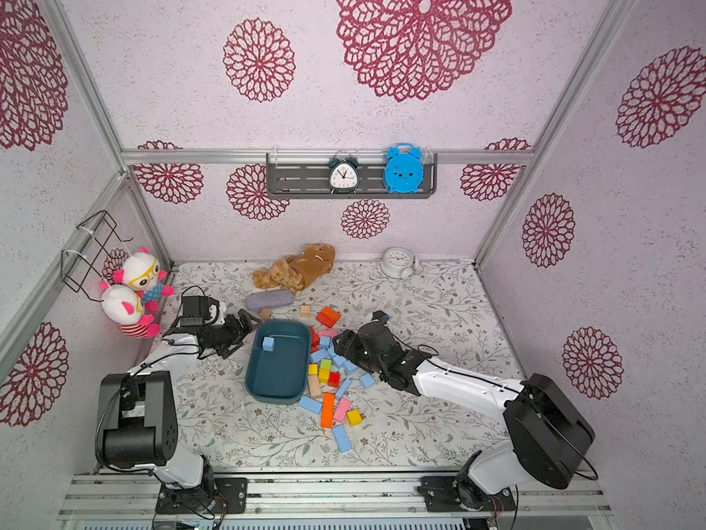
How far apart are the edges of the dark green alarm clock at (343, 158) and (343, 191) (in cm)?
9.1
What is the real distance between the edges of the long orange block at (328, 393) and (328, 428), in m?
0.091
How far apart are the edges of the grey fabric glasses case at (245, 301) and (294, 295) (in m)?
0.167
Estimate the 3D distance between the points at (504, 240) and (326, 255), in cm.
62.2
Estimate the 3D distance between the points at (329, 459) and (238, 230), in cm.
78.9
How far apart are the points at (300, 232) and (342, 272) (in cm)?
21.5
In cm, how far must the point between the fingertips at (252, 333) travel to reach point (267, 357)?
10.6
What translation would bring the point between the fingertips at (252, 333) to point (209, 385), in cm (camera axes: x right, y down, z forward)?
-12.3, 14.8, 0.9
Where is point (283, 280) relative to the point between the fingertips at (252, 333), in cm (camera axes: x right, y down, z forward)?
7.9, -15.4, 9.7
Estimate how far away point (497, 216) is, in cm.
111.9
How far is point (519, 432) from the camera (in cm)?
45.3
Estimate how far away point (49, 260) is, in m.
0.711
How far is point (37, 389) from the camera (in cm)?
68.3
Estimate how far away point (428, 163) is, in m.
0.947
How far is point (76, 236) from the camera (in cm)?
78.0
